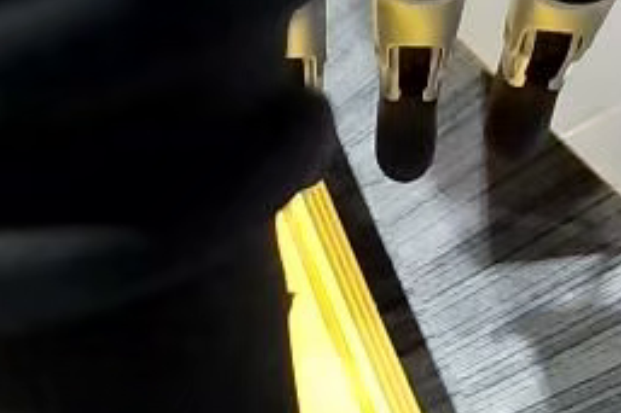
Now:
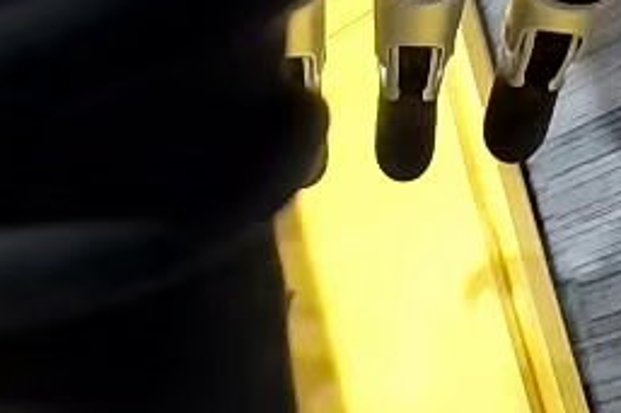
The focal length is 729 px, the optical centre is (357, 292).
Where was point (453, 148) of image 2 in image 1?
[311, 308]
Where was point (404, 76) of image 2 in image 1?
on the gripper
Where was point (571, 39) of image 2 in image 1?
on the gripper
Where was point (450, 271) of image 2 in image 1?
out of view
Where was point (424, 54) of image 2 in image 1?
on the gripper
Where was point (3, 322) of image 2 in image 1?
on the gripper
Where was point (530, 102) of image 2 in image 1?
on the gripper
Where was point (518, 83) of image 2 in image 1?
on the gripper
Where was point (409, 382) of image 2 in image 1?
out of view
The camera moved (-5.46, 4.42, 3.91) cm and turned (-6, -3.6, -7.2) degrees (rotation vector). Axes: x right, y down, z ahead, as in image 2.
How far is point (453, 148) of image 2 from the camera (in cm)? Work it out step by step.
In image 1: (311, 308)
Lens distortion: small
With the camera's turn undone = (311, 308) rotated by (6, 3.6, 7.2) degrees = (360, 229)
Disparity in x = 360 − 453 = -93 px
Pixels from centre = 360 − 357 = 3 px
Depth = (focal length × move right − pixels from centre × move ahead) ÷ disparity = (729 × (-5.46) − 3 × 3.91) ÷ (-93) = (-3980.34 − 11.73) ÷ (-93) = -3992.07 ÷ (-93) = 42.9 cm
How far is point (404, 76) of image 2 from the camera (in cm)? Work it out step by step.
In image 1: it moves with the camera, so can't triangulate
Depth ≈ 15.7 cm
